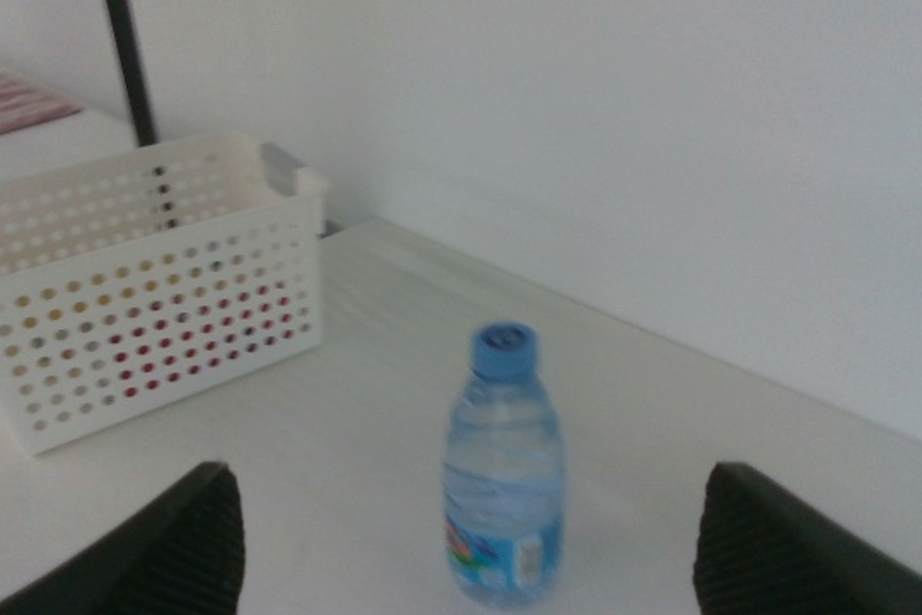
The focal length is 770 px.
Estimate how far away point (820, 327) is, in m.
0.551
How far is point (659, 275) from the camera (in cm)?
63.9
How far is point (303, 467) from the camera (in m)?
0.534
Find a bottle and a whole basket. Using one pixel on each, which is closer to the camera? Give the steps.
Bottle: pixel (506, 470), depth ~ 36.5 cm
Whole basket: pixel (128, 281), depth ~ 53.1 cm
Compare the depths: 36.5 < 53.1
Closer: bottle
